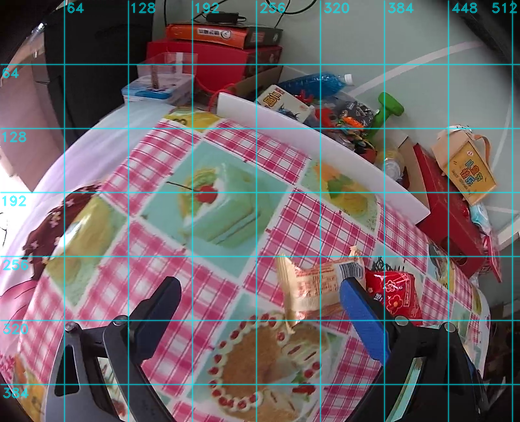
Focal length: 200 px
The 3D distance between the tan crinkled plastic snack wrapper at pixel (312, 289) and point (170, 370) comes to 5.3 inches.
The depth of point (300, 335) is 6.2 inches.
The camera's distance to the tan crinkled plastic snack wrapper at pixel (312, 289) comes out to 5.5 inches.
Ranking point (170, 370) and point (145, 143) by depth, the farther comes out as point (145, 143).
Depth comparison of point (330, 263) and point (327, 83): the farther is point (327, 83).
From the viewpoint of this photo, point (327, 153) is 10.2 inches away.
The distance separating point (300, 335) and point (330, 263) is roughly 2.8 inches.
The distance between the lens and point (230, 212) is 7.5 inches.
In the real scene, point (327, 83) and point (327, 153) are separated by 9.5 inches, point to point.
